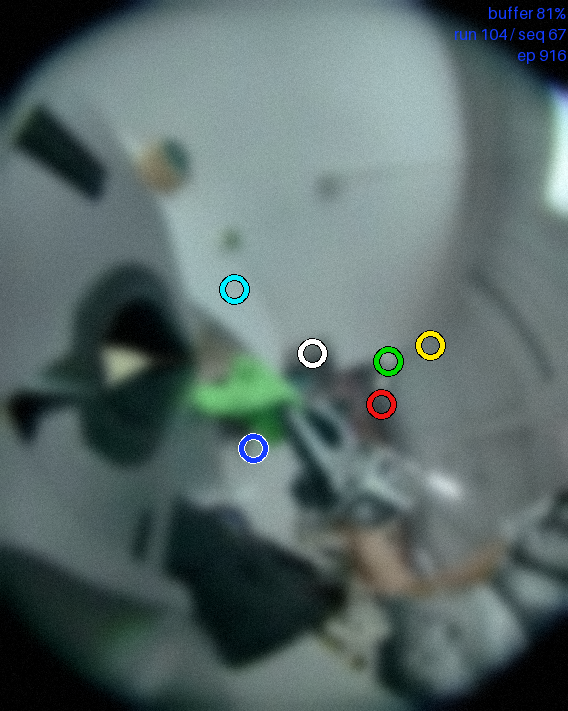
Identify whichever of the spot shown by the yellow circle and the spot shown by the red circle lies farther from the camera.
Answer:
spot shown by the red circle
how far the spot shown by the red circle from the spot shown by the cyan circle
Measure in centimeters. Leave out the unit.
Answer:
560
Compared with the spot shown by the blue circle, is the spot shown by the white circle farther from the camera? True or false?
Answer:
false
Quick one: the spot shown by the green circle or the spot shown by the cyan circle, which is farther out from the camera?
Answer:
spot shown by the green circle
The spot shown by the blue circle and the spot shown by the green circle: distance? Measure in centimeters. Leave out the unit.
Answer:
327
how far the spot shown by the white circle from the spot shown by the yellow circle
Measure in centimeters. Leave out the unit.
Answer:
211
